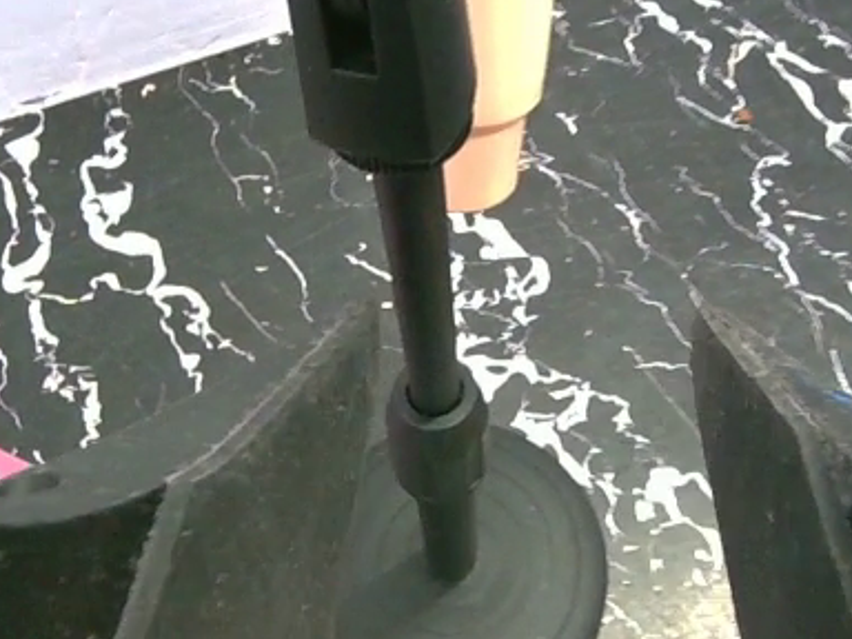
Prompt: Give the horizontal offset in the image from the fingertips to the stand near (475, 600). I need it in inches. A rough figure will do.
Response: left: 1

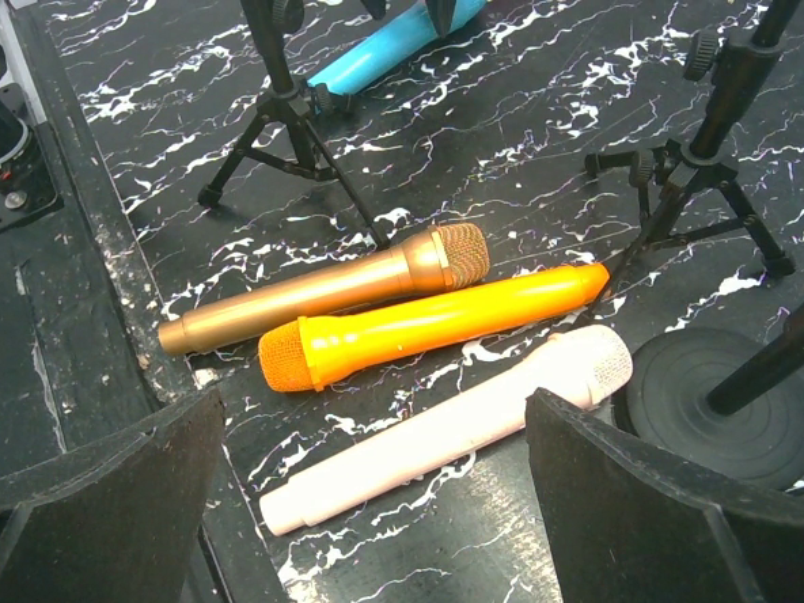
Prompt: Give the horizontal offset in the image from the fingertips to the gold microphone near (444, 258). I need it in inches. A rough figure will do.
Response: right: 2

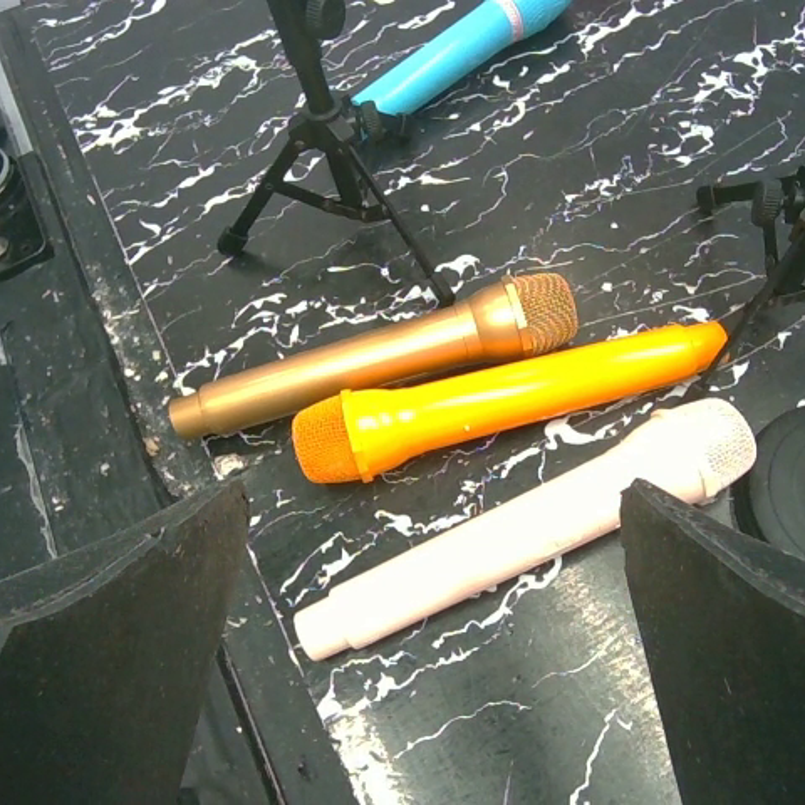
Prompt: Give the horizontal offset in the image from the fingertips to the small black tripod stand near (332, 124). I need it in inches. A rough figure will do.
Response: left: 2

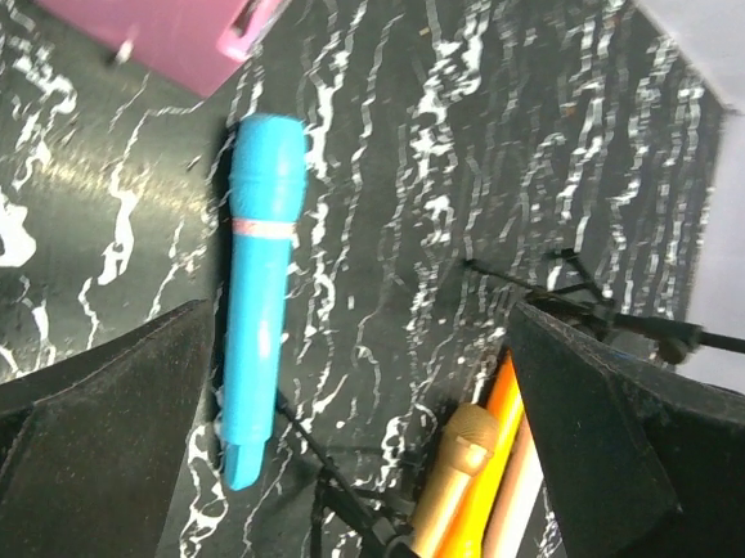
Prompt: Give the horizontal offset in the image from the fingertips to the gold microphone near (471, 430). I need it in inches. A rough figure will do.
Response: right: 4

